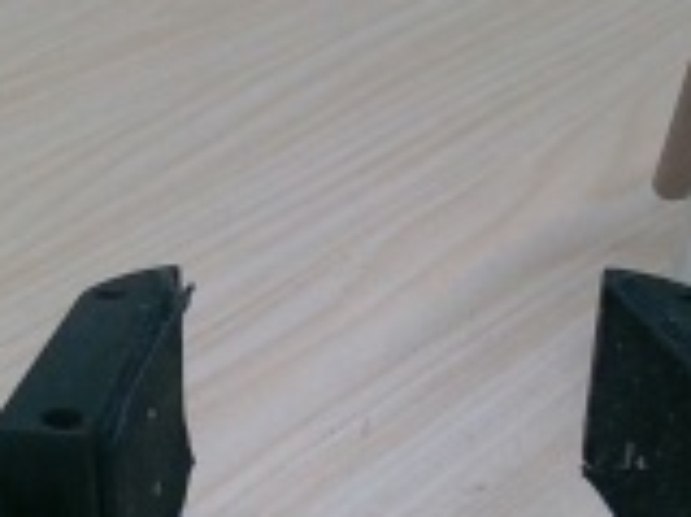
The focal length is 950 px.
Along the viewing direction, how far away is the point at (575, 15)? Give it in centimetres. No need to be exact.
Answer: 37 cm
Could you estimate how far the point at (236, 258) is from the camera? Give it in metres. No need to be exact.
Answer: 0.28 m
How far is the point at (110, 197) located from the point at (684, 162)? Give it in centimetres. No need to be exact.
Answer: 17 cm
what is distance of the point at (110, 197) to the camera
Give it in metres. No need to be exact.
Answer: 0.30 m
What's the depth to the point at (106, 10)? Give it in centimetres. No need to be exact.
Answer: 39 cm
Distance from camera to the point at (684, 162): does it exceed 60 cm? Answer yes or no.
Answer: No
